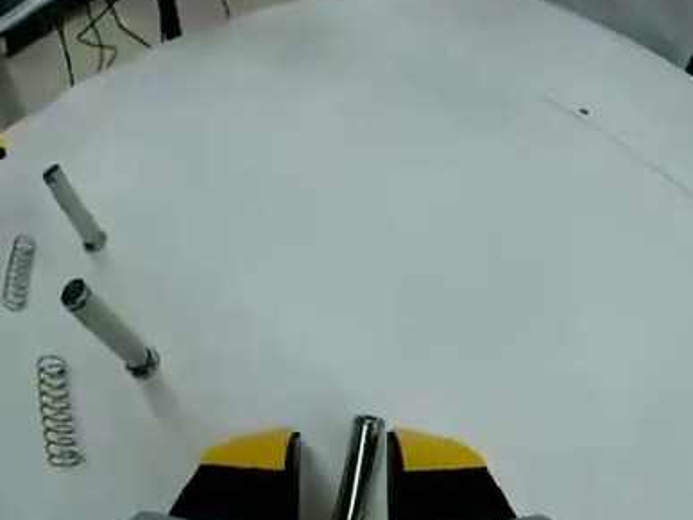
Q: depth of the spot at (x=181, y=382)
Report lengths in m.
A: 0.144 m
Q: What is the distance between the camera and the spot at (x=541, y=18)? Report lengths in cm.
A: 56.0 cm
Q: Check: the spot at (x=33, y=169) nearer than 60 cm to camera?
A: yes
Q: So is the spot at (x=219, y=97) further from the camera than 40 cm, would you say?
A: no
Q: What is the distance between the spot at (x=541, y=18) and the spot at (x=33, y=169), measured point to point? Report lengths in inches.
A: 32.8 in
